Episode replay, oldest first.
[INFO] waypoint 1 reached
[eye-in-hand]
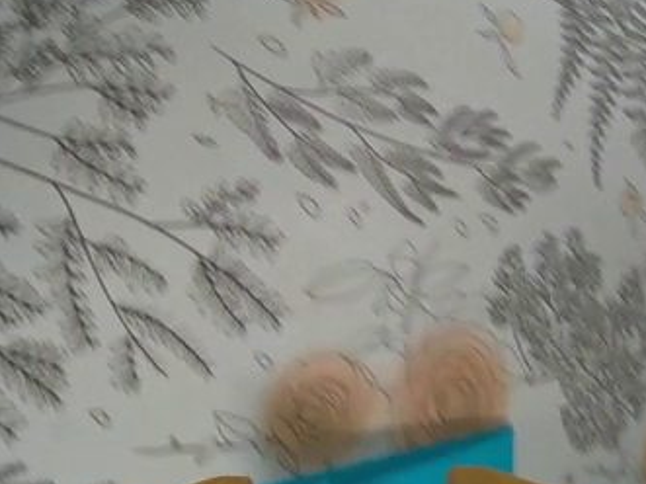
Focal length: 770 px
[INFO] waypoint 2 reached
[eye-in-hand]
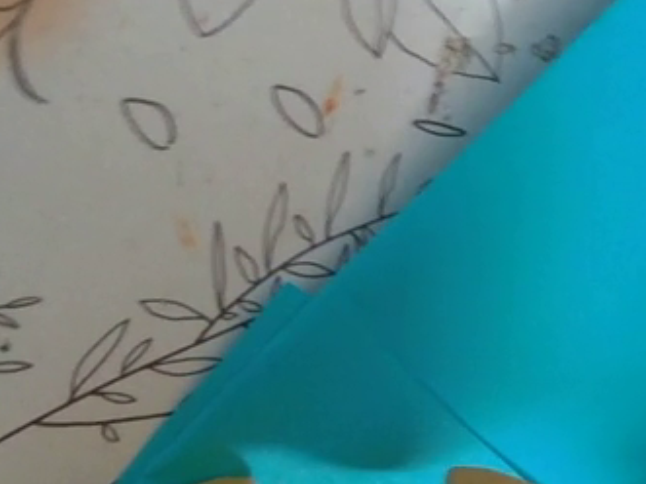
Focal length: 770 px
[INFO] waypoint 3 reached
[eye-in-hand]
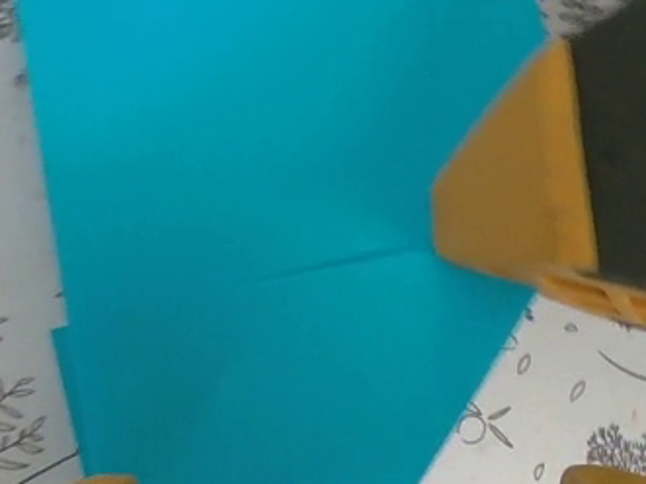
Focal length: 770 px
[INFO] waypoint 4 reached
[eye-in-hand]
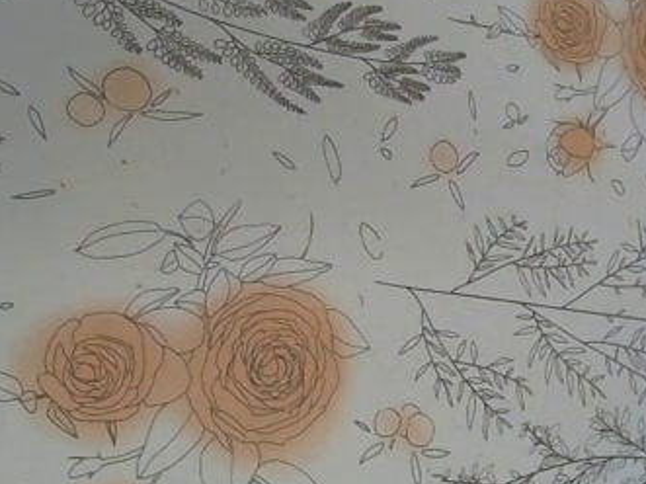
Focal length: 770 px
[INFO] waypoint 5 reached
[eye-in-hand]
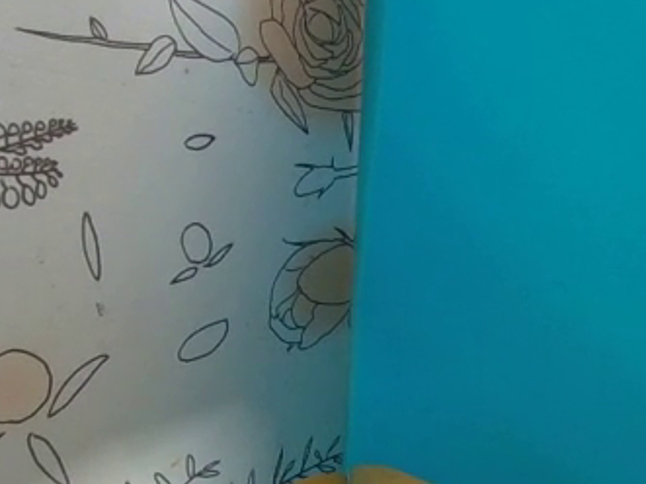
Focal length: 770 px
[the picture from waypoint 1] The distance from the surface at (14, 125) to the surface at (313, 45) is 3 inches.
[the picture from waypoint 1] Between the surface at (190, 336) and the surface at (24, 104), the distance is 2 inches.
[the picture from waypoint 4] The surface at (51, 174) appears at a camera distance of 7 inches.
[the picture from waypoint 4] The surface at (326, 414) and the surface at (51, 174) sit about 4 inches from each other.
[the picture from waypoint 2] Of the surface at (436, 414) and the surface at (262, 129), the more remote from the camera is the surface at (436, 414).
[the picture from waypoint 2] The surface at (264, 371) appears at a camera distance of 3 inches.
